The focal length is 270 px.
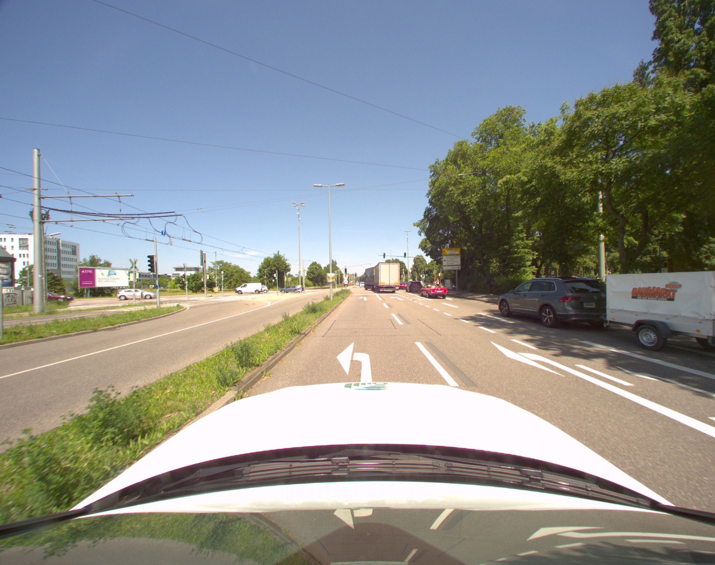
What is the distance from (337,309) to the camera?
14.8 metres

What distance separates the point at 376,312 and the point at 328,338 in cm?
599

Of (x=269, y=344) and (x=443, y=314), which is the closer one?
(x=269, y=344)

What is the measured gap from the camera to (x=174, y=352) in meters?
6.26

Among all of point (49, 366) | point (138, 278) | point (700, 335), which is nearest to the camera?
point (700, 335)

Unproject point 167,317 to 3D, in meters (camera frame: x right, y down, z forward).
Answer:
(-10.35, 1.92, 14.21)

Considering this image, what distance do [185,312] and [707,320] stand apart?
2066 cm

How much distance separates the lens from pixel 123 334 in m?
9.27

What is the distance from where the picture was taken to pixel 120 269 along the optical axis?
57.7 meters

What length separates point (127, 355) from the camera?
6.20m

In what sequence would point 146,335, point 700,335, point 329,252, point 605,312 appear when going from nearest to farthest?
1. point 700,335
2. point 605,312
3. point 146,335
4. point 329,252

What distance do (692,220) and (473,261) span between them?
18.3 m

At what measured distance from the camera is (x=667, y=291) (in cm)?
563

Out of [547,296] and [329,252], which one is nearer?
[547,296]

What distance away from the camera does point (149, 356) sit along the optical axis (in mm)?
5933

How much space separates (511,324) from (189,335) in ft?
35.1

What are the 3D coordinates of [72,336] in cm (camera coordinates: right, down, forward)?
(-997, 191, 920)

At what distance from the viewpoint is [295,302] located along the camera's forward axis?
21.1m

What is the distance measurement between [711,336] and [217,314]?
17.2m

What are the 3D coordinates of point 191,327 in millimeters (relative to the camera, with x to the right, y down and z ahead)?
(-6570, 1751, 10260)

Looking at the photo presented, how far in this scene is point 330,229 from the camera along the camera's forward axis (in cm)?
2011

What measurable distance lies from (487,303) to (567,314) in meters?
10.1

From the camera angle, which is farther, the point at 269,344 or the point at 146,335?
the point at 146,335
